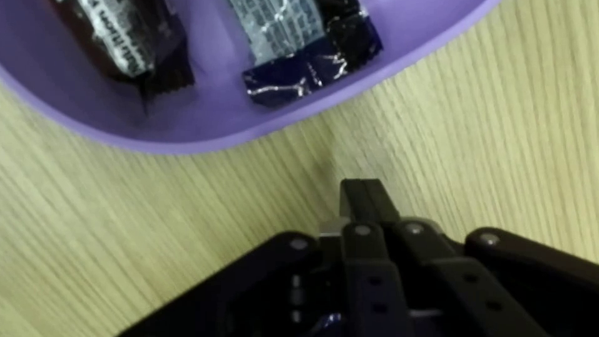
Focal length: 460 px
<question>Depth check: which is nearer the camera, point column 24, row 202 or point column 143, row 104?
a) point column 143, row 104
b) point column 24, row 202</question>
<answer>a) point column 143, row 104</answer>
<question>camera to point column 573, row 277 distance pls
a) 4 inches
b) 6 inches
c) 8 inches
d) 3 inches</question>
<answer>a) 4 inches</answer>
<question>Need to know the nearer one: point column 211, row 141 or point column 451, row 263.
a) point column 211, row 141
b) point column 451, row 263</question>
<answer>b) point column 451, row 263</answer>
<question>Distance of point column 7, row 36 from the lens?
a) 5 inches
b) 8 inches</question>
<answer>a) 5 inches</answer>
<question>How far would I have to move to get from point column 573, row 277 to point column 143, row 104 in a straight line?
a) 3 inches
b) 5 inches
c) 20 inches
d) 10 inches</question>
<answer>b) 5 inches</answer>
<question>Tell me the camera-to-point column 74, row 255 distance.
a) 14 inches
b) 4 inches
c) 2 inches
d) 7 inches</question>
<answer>d) 7 inches</answer>
